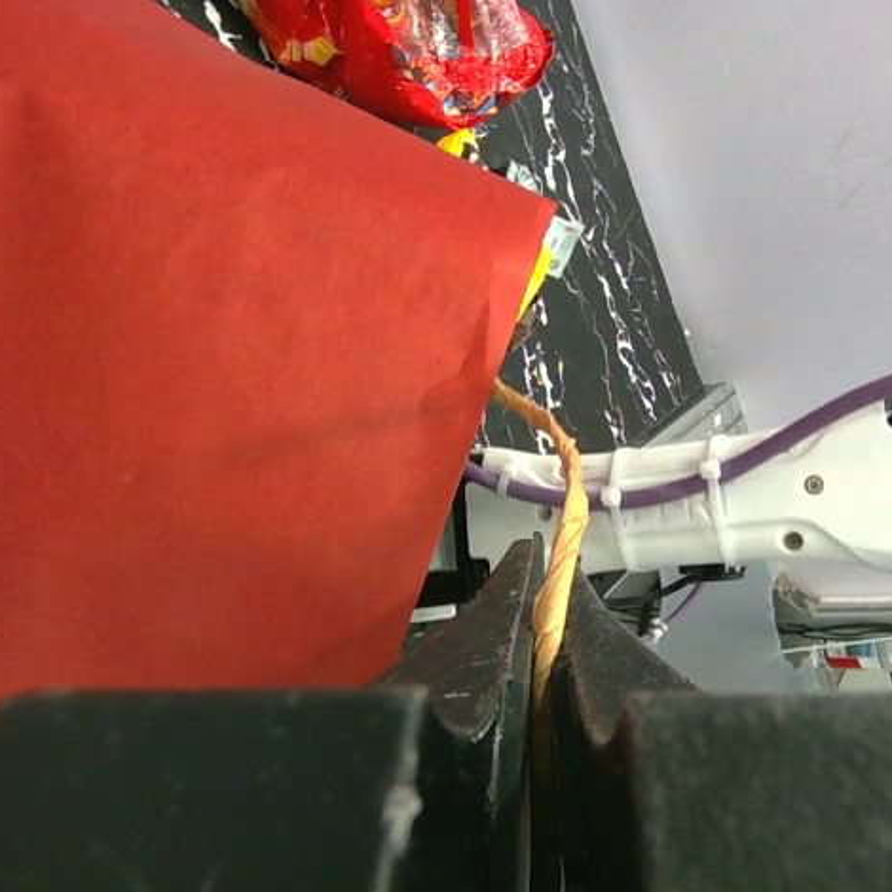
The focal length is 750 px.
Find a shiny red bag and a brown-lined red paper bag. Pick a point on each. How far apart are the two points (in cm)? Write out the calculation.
Shiny red bag: at (416, 61), depth ≈ 45.3 cm
Brown-lined red paper bag: at (238, 295), depth ≈ 18.2 cm
Gap in the image plane ≈ 20.4 cm
Depth gap = 45.3 − 18.2 = 27.1 cm
Distance = √(gap in the image plane² + depth gap²) = √(20.4² + 27.1²) = 33.9 cm
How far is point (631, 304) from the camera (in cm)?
72.6
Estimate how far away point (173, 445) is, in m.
0.176
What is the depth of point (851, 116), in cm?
66.7
